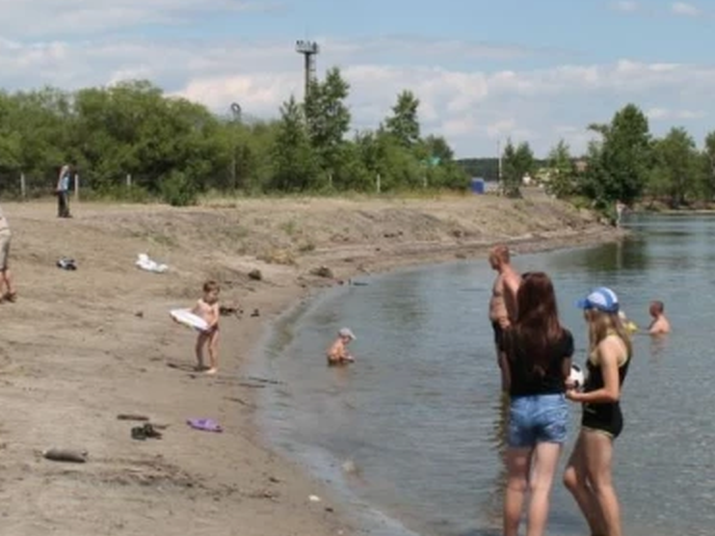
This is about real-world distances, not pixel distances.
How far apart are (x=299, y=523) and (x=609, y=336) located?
102 inches

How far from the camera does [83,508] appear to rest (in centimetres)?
846

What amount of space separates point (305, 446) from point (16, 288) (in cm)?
1053

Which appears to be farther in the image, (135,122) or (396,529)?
(135,122)

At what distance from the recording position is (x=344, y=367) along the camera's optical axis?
64.1ft

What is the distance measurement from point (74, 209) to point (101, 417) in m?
31.7

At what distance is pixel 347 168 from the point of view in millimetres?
78930

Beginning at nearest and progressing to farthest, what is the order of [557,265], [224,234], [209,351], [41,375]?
[41,375] < [209,351] < [224,234] < [557,265]

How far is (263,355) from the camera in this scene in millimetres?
19939

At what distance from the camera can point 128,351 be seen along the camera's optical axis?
1742cm

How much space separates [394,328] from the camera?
1015 inches

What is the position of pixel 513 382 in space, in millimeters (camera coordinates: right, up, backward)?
(1030, -758, -8574)

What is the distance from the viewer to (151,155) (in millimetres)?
72525

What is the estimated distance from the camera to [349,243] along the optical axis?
2013 inches

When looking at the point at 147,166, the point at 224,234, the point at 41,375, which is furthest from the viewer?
the point at 147,166

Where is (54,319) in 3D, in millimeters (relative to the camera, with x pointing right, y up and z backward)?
(-4594, -776, -19384)

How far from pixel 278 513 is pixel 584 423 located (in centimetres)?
234

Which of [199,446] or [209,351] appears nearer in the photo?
[199,446]

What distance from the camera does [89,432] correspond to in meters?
11.1

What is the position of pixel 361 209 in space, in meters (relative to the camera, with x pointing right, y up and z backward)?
(0.17, 2.71, -59.38)

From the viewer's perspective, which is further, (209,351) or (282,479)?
(209,351)

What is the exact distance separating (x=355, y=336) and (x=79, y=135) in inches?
2166

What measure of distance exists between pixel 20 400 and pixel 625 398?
28.4 ft
